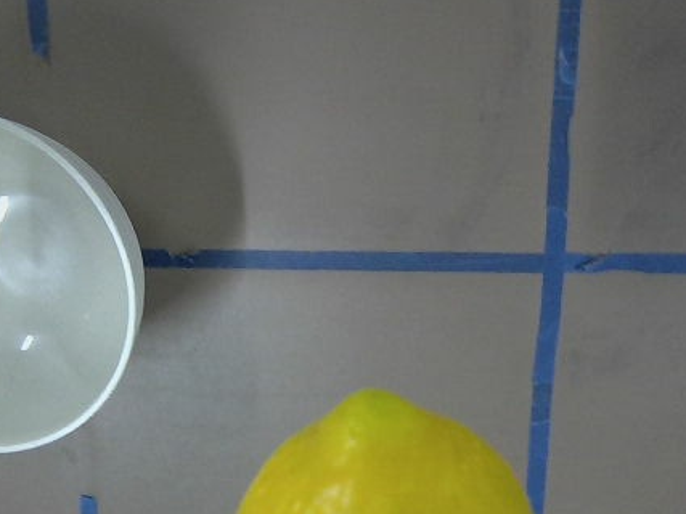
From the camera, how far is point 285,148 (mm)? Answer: Approx. 357 millimetres
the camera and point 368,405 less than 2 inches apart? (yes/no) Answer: No
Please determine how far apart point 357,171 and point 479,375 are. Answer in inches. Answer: Approx. 4.7 inches
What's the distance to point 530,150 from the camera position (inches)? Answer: Approx. 13.8 inches
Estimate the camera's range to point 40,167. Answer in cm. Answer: Approx. 36.0 centimetres
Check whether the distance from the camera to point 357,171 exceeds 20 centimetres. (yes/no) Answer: Yes
